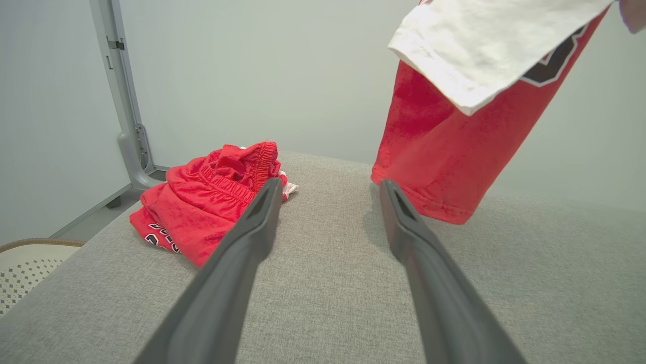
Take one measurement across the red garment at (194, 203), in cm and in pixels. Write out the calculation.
Physical size ≈ 13.2 cm
Endpoints: (159, 245), (242, 148)
Size in pixels = sqrt((242 - 159)^2 + (245 - 148)^2) = 128 px
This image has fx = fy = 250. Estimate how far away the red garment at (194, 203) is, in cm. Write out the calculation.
Depth = focal length * physical size / size in pixels = 250 * 13.2 / 128 = 25.8 cm
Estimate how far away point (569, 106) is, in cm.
63.9
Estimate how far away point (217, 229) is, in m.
0.226
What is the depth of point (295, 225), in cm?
29.3
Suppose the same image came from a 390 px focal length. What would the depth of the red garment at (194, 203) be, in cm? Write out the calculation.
Depth = focal length * physical size / size in pixels = 390 * 13.2 / 128 = 40.2 cm
